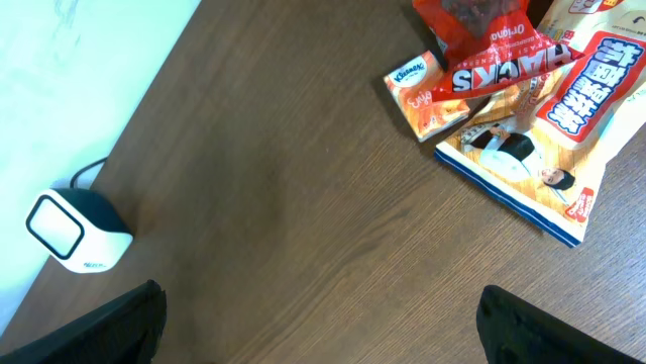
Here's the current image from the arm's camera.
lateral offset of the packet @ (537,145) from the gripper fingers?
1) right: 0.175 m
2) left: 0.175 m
1)

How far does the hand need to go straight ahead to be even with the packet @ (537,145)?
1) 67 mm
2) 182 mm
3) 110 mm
2)

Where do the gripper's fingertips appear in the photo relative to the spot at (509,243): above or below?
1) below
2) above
1)

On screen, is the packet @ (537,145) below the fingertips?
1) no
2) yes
1)

